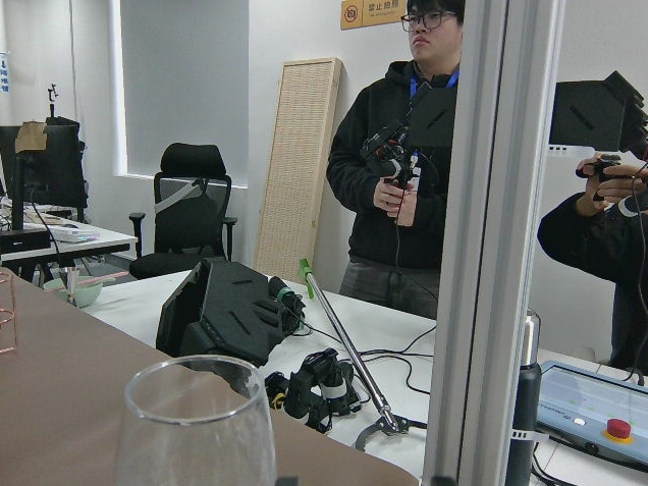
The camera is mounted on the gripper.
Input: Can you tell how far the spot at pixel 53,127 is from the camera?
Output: 1827 mm.
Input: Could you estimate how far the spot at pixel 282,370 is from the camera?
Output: 891 mm.
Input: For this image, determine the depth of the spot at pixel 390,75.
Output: 1361 mm.
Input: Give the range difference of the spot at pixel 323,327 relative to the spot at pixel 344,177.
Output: -251 mm.
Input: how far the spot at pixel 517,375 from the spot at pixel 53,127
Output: 1968 mm.
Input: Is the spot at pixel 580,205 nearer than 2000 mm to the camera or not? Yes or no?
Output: Yes.
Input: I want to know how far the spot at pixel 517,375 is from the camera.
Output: 371 mm.
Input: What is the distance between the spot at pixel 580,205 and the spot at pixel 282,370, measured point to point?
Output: 779 mm.
